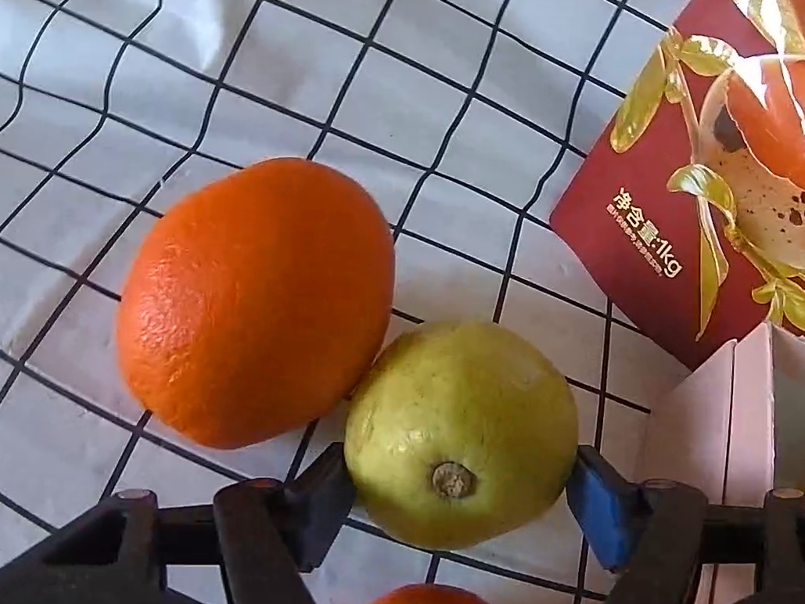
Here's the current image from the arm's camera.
If the column index for the yellow-green round fruit near (463,425) were accidentally copied from the large orange near (255,308), would it be too large or too small, with columns numbered left to right? Answer: too small
Scanning the photo from the right edge inward, does the large orange near (255,308) show up earlier than the yellow-green round fruit near (463,425)? Answer: no
